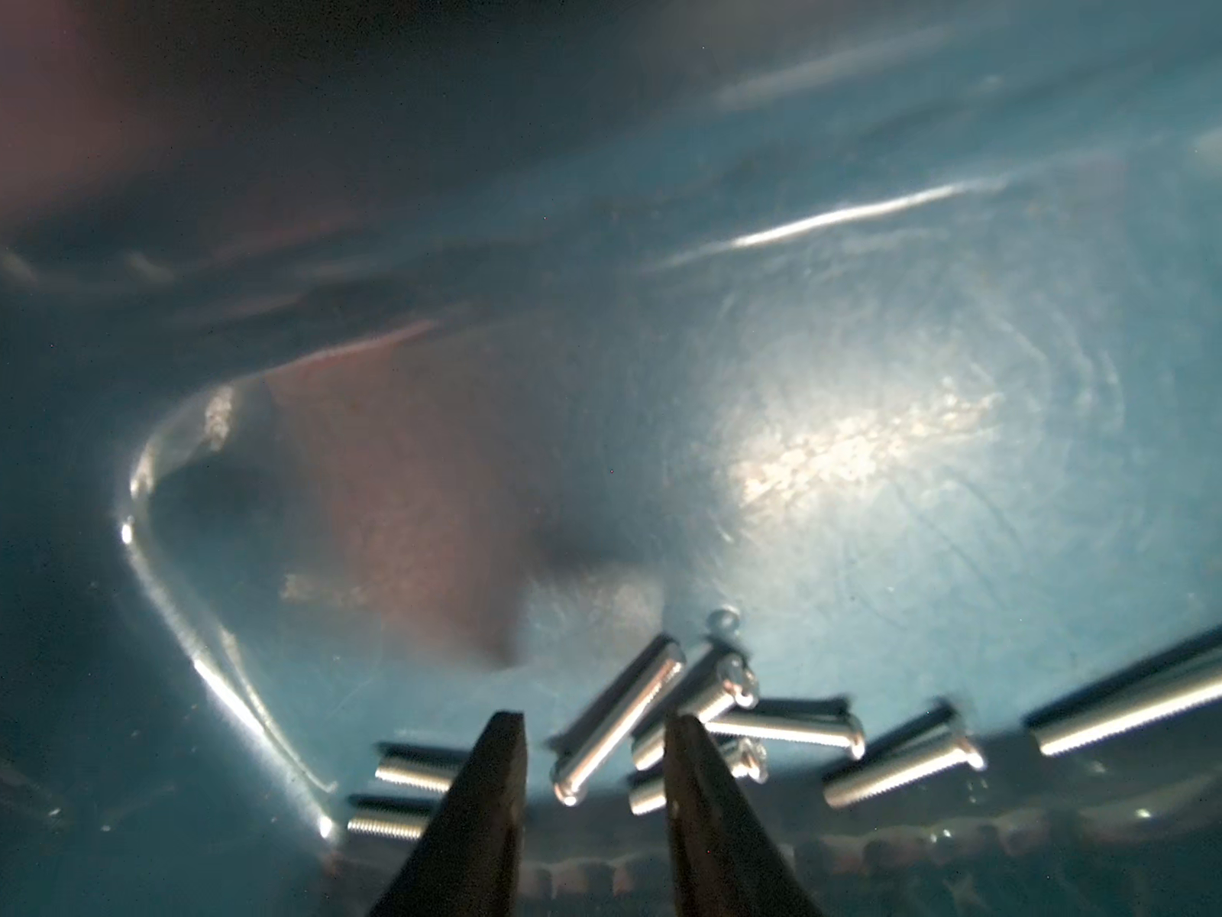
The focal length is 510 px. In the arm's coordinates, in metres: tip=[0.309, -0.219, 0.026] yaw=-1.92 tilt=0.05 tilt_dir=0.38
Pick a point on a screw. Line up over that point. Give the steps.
Screw: pixel (576, 766)
Spot straight below the gripper: (592, 678)
Offset right in the image ≈ -0.004 m
Offset up in the image ≈ -0.026 m
Image right, in the arm's axes = (cos(yaw), sin(yaw)) = (cos(-1.92), sin(-1.92)) = (-0.342, -0.940)
Image up, in the arm's axes = (-sin(yaw), cos(yaw)) = (0.940, -0.342)
Move = offset right · image right + offset up · image up = -0.004 · (-0.342, -0.940) + (-0.026) · (0.940, -0.342) = (-0.023, 0.013) m
New position = tip + move = (0.309, -0.219) + (-0.023, 0.013) = (0.286, -0.206) m
Distance to move = √((-0.023)² + 0.013²) = 0.026 m
Already lined up (within 0.02 m)? 0.026 ≥ 0.02, so no
